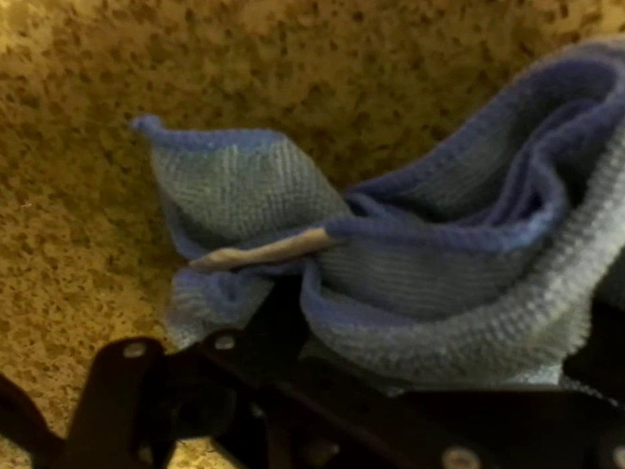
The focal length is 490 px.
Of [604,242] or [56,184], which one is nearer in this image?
[604,242]

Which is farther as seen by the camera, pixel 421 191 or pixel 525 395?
pixel 421 191

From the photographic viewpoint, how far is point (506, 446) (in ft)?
0.26

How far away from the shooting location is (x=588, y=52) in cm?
9.7

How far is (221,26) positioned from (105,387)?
0.306 feet

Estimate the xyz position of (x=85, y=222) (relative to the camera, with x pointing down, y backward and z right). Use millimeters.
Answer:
(-4, -173, -77)

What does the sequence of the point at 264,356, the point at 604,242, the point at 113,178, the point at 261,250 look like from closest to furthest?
the point at 604,242
the point at 264,356
the point at 261,250
the point at 113,178

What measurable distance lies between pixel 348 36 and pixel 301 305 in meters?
0.07

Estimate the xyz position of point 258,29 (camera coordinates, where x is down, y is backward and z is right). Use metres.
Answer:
(-0.054, -0.130, -0.014)

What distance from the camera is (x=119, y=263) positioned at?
177mm

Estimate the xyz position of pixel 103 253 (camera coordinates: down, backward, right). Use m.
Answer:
(0.007, -0.177, -0.073)

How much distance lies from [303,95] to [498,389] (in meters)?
0.09

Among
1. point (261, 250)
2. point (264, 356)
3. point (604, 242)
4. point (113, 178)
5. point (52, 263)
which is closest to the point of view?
point (604, 242)

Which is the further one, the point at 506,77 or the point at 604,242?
the point at 506,77

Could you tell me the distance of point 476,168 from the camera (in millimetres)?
116

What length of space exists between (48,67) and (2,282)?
0.301 feet

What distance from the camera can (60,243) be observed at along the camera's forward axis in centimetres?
18.0

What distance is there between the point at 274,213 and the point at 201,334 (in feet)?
0.13

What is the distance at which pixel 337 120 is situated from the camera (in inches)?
5.32

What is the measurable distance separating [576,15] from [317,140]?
7.1 centimetres

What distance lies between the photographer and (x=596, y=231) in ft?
0.28

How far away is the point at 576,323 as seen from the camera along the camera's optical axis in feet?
0.30

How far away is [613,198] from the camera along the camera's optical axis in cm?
8.4
